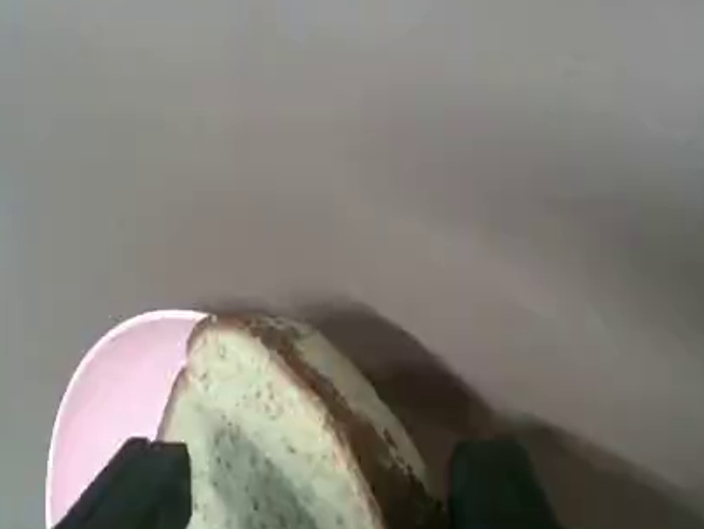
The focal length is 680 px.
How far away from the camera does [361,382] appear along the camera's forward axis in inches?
6.57

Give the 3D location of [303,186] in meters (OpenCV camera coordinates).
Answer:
(-0.016, -0.026, 0.224)

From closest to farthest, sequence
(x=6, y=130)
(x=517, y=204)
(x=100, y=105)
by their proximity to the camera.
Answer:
1. (x=517, y=204)
2. (x=100, y=105)
3. (x=6, y=130)

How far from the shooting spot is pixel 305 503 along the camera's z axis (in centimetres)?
15.7

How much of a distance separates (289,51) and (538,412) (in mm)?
138

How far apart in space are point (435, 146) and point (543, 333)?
0.198 feet

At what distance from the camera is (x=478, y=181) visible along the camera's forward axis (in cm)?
18.4

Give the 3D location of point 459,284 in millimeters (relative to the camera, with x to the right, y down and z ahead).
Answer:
(30, 6, 190)

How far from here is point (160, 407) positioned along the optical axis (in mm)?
263

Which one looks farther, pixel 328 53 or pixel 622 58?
pixel 328 53

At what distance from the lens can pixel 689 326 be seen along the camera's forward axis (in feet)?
0.503

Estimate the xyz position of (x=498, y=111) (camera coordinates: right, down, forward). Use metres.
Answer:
(0.039, -0.041, 0.179)

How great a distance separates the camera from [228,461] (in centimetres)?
18.0

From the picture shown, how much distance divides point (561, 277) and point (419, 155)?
5.4 centimetres

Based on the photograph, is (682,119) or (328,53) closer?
(682,119)

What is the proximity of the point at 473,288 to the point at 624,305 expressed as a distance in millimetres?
41

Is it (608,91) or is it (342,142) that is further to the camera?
(342,142)

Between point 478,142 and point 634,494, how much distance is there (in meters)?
0.098

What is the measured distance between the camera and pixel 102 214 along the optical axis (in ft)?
0.980

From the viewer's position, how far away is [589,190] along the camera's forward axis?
0.543 feet

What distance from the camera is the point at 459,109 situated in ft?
0.612

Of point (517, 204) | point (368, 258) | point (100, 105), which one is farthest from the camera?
point (100, 105)

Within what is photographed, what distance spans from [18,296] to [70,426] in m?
0.109
